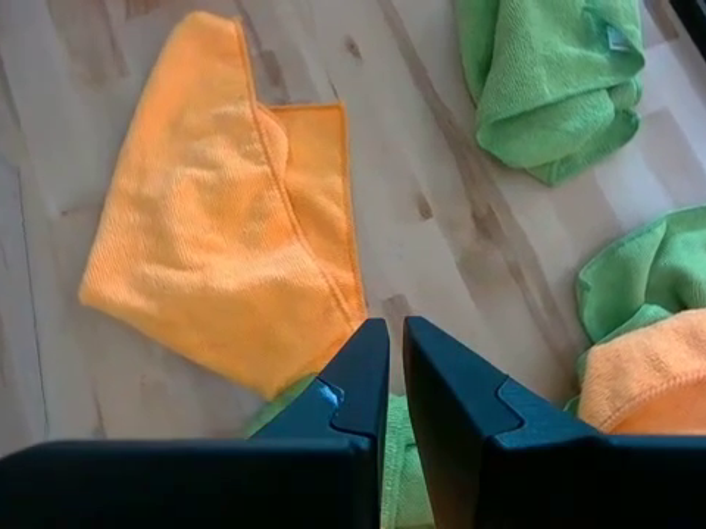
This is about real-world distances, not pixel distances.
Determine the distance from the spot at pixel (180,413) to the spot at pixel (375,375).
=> I get 0.282 meters.
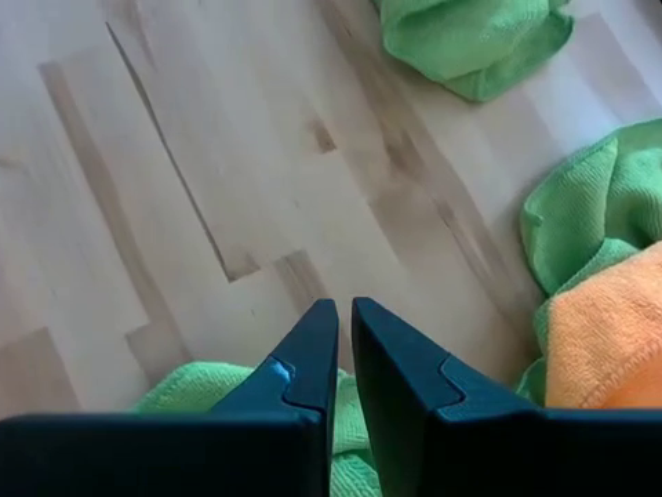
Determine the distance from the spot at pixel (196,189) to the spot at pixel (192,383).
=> I get 0.100 meters.
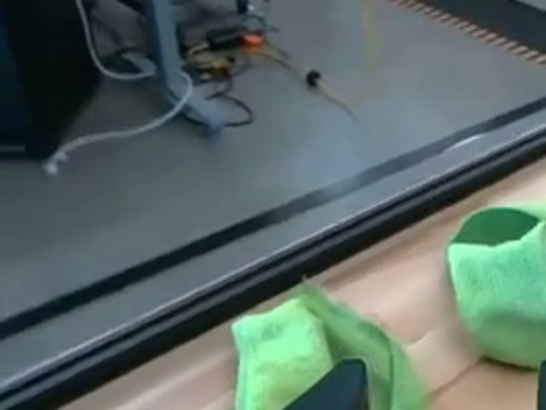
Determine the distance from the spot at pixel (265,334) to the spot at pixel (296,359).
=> I get 0.038 meters.
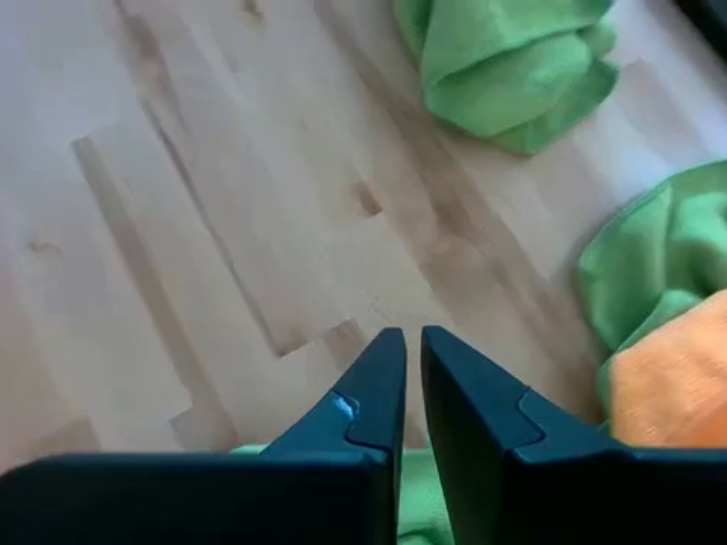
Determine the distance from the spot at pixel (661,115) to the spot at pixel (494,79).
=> I get 0.133 meters.
